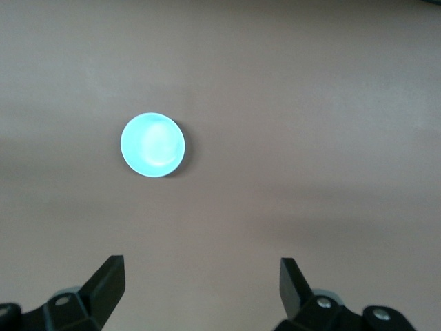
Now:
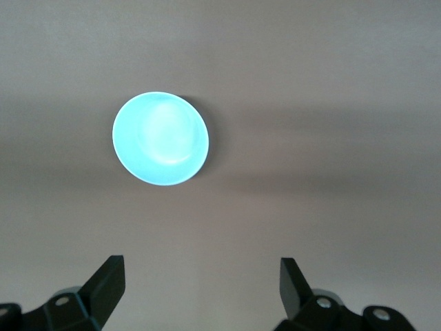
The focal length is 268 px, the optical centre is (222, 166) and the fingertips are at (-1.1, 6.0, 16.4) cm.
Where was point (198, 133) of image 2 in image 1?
[178, 144]
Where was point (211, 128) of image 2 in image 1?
[188, 142]
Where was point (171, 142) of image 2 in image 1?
[160, 149]
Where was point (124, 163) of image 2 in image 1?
[125, 158]
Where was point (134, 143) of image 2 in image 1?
[134, 147]
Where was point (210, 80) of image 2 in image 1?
[189, 110]
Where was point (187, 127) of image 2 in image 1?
[171, 140]
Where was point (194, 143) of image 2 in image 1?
[176, 151]
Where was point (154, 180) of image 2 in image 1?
[144, 172]
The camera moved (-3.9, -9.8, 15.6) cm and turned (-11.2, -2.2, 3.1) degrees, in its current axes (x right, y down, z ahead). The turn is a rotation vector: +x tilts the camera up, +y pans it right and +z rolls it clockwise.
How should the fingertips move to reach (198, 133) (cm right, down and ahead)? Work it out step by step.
Same point in image 1: (178, 144)
Lens distortion: small
Without the rotation = (178, 144) rotated by (11.2, 2.2, -3.1) degrees = (185, 92)
Disparity in y = 92 - 133 = -41 px
Pixels from centre = 92 - 166 = -74 px
Depth = (focal length · move down - pixels from centre · move ahead) / disparity = (268 · (-9.8) - (-74) · 15.6) / (-41) = (-2626.4 - (-1154.4)) / (-41) = -1472 / (-41) = 35.9 cm
Right of the camera = (x - centre x) · depth / focal length = (198 - 222) · 35.9 / 268 = -3.2 cm
Down from the camera = (y - centre y) · depth / focal length = (133 - 166) · 35.9 / 268 = -4.4 cm
From the fingertips = (right, down, depth) - fingertips = (-3.2, -4.4, 35.9) - (-1.1, 6.0, 16.4) = (-2.1, -10.4, 19.5) cm
Between the fingers? no
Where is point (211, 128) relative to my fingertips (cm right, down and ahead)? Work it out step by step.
Same point in image 1: (188, 142)
Lens distortion: small
Without the rotation = (188, 142) rotated by (11.2, 2.2, -3.1) degrees = (195, 89)
Disparity in y = 89 - 128 = -39 px
Pixels from centre = 89 - 166 = -77 px
Depth = (focal length · move down - pixels from centre · move ahead) / disparity = (268 · (-9.8) - (-77) · 15.6) / (-39) = (-2626.4 - (-1201.2)) / (-39) = -1425.2 / (-39) = 36.5 cm
Right of the camera = (x - centre x) · depth / focal length = (211 - 222) · 36.5 / 268 = -1.5 cm
Down from the camera = (y - centre y) · depth / focal length = (128 - 166) · 36.5 / 268 = -5.2 cm
From the fingertips = (right, down, depth) - fingertips = (-1.5, -5.2, 36.5) - (-1.1, 6.0, 16.4) = (-0.4, -11.2, 20.1) cm
Between the fingers? no
